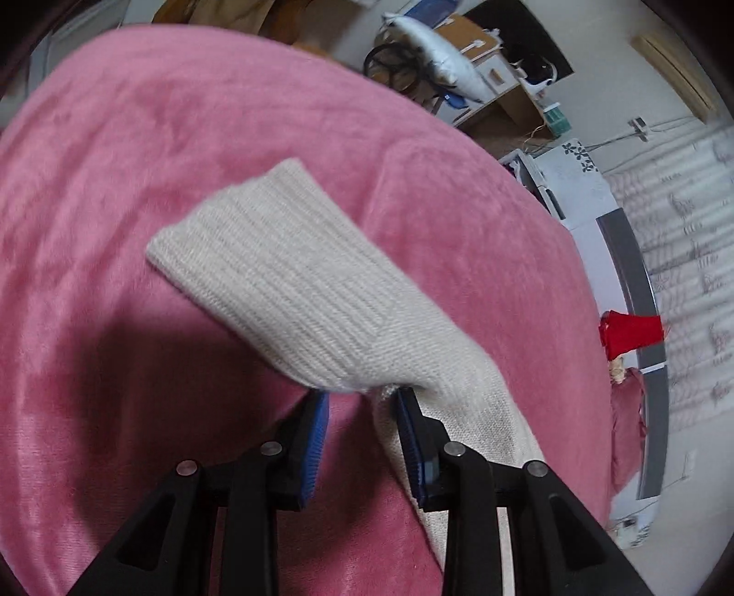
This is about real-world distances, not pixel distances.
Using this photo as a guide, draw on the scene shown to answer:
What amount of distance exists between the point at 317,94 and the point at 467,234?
180 millimetres

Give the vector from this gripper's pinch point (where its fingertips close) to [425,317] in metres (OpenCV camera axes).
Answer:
(0.032, -0.035, 0.004)

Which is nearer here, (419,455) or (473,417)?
(419,455)

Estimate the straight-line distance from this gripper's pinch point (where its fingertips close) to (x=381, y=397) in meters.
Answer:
0.015

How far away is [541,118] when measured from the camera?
1142mm

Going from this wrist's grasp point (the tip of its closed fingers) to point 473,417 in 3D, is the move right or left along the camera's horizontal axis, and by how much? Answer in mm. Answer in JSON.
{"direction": "right", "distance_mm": 58}

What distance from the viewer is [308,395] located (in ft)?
0.354

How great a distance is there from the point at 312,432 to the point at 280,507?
0.028m

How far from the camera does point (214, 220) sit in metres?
0.100

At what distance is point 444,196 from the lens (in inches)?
9.00

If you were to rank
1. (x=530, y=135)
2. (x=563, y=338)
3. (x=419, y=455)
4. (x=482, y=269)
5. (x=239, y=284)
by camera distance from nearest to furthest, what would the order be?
(x=419, y=455) → (x=239, y=284) → (x=482, y=269) → (x=563, y=338) → (x=530, y=135)

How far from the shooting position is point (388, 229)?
0.548 feet

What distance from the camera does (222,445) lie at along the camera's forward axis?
8.4cm

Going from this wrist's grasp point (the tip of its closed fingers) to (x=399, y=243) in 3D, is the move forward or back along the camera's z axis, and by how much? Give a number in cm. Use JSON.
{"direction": "forward", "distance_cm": 3.8}

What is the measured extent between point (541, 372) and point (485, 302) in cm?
12.5

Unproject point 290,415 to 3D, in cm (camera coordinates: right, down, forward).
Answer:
(-2.6, 3.7, 10.1)

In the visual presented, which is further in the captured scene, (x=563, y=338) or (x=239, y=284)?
(x=563, y=338)

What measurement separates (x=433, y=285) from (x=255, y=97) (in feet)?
0.585

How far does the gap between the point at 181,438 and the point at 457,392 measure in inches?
4.67

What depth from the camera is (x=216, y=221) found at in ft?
0.331

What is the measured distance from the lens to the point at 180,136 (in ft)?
0.331

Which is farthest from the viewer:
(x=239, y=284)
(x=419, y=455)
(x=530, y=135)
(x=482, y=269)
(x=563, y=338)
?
(x=530, y=135)

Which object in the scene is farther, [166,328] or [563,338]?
[563,338]

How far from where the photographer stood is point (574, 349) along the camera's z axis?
15.46 inches

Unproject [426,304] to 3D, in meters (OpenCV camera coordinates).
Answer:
(0.033, -0.007, 0.139)

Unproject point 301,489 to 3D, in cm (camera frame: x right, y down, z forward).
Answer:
(-1.5, 4.4, 6.2)

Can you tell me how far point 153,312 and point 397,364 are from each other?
0.325 feet
